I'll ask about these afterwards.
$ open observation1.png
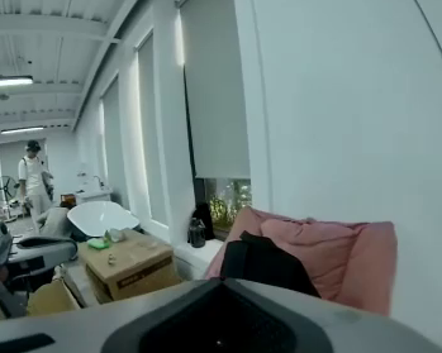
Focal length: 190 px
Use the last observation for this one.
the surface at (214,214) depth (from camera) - 170.0 centimeters
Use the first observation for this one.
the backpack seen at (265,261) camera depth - 44.9 centimeters
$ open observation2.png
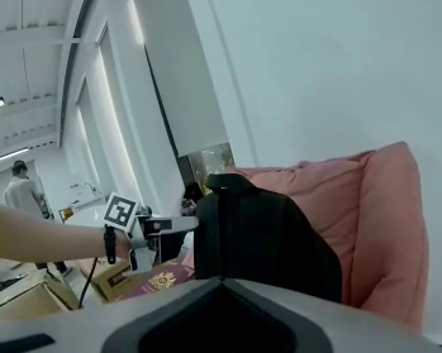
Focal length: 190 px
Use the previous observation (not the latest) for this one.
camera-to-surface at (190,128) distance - 156.3 centimeters
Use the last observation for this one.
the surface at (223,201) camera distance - 35.1 centimeters
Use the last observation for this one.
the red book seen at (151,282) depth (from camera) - 51.7 centimeters
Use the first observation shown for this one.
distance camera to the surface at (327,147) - 65.0 centimeters
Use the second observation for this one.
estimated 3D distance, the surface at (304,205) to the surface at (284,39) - 52.0 centimeters
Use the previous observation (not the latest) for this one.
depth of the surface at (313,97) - 66.2 centimeters
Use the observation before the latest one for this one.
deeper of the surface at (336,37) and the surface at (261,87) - The surface at (261,87)
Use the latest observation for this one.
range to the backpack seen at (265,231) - 29.6 centimeters
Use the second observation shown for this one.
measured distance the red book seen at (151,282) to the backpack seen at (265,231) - 43.3 centimeters
